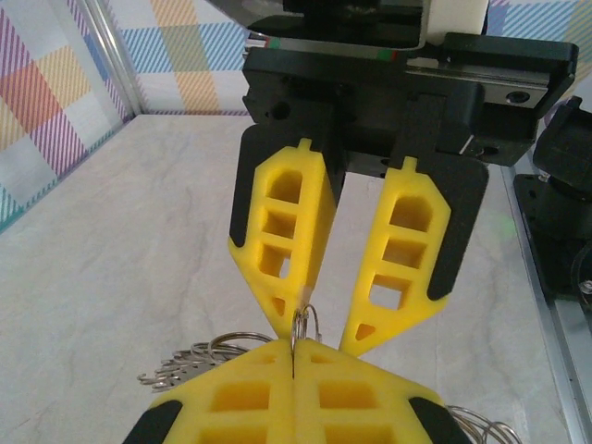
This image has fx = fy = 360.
The point at (156, 234) sits 498 mm from the camera.
The estimated depth of the point at (557, 306) from the camera is 351 mm.
Relative to the camera, the point at (232, 224) sits at a depth of 115 mm.
The depth at the point at (211, 269) is 439 mm.
Of the point at (76, 283) and the point at (129, 396), the camera is closer to the point at (129, 396).
Looking through the camera, the point at (525, 393) is about 296 mm away.
The distance separating the point at (156, 234) and the point at (129, 396) is roughly 221 mm.
Taking depth into account, the point at (525, 393) and the point at (211, 269) are 334 mm apart.
